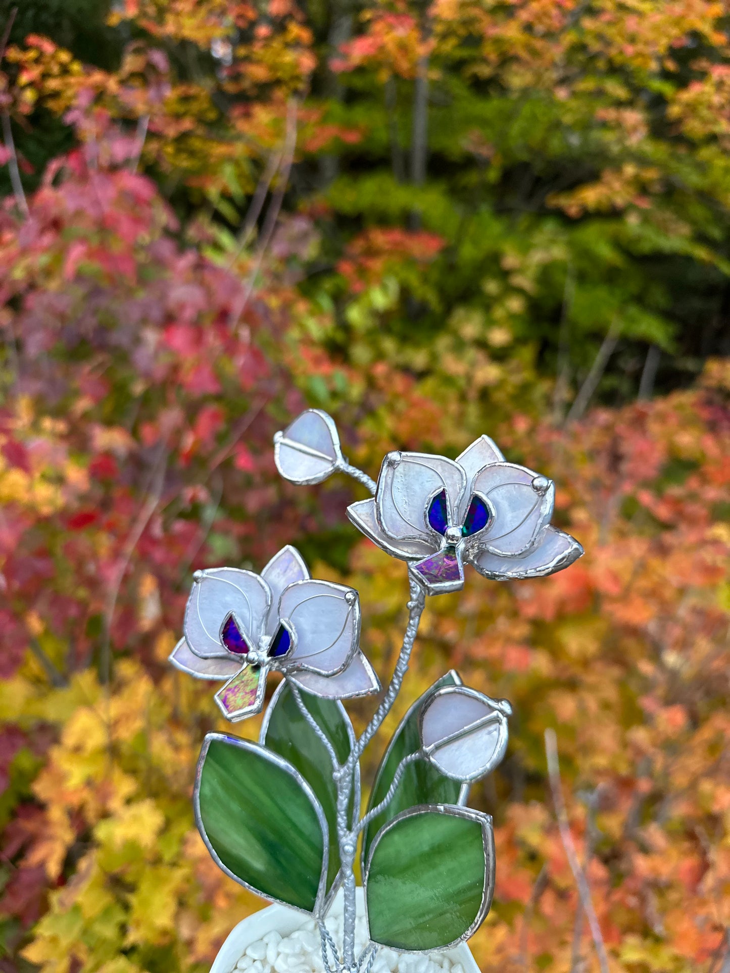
How far is the green glass leaf at (311, 751) from where the picture was taken?
(A) 17.1cm
(B) 30.7cm
(B) 30.7cm
what depth is the white glass petal at (531, 560) at
(A) 47.6cm
(B) 23.0cm
(B) 23.0cm
The twisted wire stem at (349, 773) and the white glass petal at (531, 560): distance?
(A) 55.0cm
(B) 25.6cm
(C) 11.9cm
(D) 5.5cm
(C) 11.9cm
